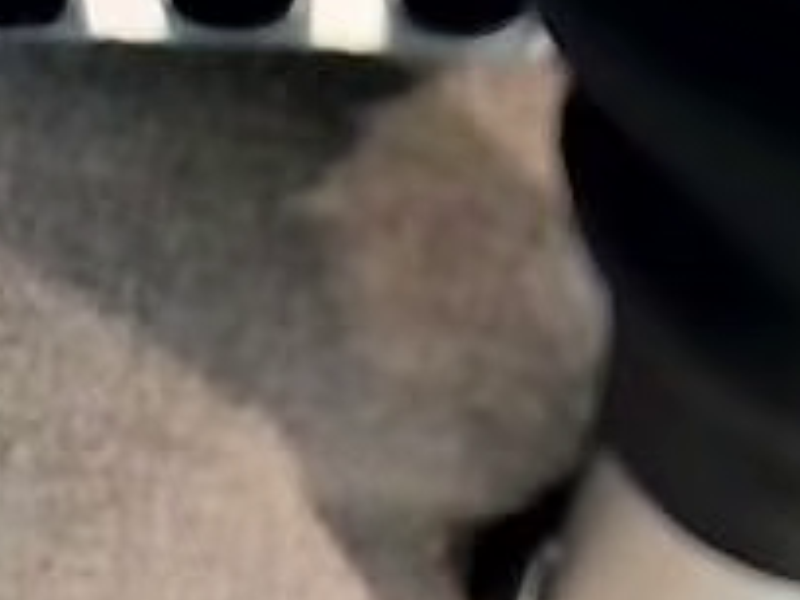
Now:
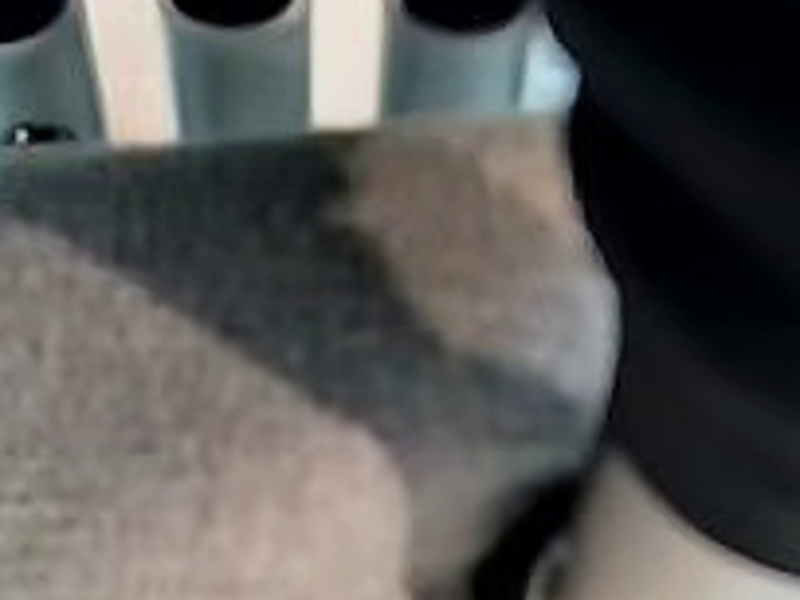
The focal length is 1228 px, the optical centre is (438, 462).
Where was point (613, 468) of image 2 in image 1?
on the gripper
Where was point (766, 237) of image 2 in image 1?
on the gripper
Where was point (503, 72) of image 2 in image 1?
out of view
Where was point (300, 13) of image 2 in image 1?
on the gripper
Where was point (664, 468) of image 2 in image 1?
on the gripper
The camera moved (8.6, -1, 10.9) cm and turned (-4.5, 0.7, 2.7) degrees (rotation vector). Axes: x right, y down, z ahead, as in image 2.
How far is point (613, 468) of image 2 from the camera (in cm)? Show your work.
Same point in image 1: it moves with the camera, so can't triangulate
Depth by eye: about 9.2 cm
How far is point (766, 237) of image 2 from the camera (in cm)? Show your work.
Same point in image 1: it moves with the camera, so can't triangulate
Depth by eye: about 6.1 cm
